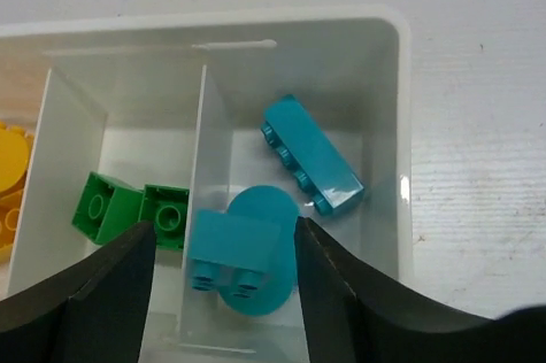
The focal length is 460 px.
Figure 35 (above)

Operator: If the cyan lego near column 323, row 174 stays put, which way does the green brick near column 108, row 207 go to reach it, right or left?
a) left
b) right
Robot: b
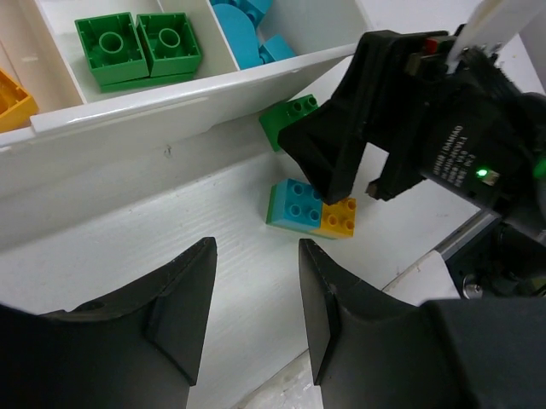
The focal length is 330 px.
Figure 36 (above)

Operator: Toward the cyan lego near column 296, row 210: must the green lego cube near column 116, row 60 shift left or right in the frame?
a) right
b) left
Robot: a
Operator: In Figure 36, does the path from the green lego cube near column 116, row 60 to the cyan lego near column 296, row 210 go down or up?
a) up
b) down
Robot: b
